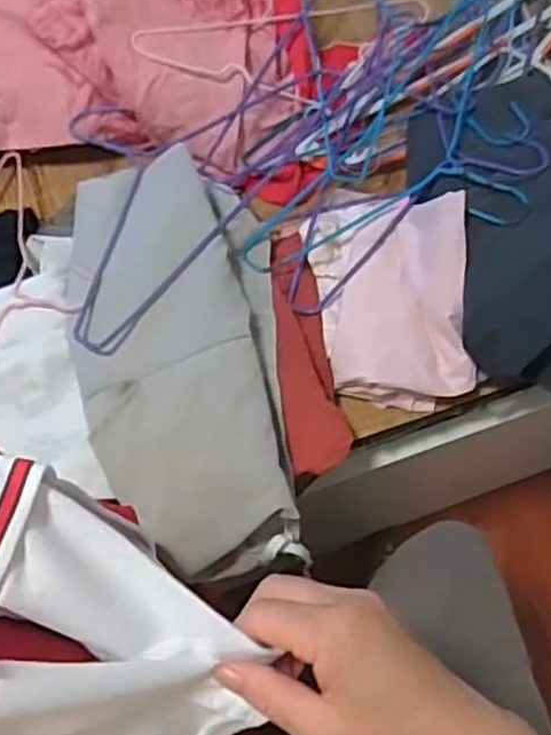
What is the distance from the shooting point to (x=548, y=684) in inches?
43.04

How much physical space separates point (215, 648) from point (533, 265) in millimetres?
457

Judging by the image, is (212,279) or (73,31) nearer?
(212,279)

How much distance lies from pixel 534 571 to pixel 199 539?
0.698m

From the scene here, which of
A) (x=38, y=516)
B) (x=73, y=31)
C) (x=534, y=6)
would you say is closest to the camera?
(x=38, y=516)

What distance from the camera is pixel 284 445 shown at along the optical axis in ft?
2.158

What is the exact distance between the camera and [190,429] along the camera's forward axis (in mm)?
605

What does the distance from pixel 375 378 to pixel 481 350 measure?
96 mm

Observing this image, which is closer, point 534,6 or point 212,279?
point 212,279

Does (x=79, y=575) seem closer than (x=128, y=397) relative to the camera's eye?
Yes

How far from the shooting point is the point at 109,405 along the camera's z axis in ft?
2.063

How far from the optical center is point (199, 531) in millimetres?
612

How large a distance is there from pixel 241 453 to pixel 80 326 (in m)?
0.175

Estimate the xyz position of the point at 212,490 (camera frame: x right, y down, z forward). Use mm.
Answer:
(-49, 96, 608)

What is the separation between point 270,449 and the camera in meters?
0.613

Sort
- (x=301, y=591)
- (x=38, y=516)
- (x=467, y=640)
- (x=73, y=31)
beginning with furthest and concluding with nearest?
(x=73, y=31)
(x=467, y=640)
(x=301, y=591)
(x=38, y=516)

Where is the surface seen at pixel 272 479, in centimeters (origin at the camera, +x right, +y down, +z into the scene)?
(-0.3, 8.7, 60.7)

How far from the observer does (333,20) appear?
0.948 metres

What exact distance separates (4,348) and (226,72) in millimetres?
362

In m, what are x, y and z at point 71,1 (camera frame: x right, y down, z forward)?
(-0.196, -0.350, 0.790)

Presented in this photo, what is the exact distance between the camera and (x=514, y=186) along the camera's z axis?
29.16 inches

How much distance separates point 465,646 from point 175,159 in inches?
18.96

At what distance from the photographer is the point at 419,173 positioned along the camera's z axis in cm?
80.0
